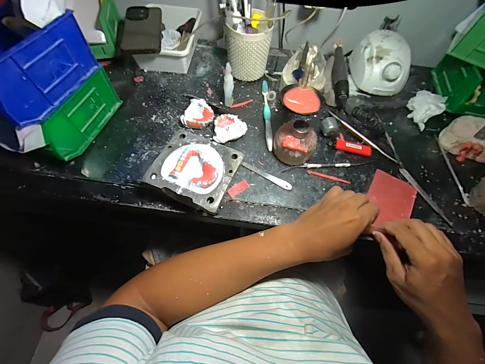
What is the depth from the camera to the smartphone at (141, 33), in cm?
48.3
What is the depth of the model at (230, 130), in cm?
43.3
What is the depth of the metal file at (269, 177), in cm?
39.6
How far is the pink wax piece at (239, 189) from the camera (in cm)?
38.3
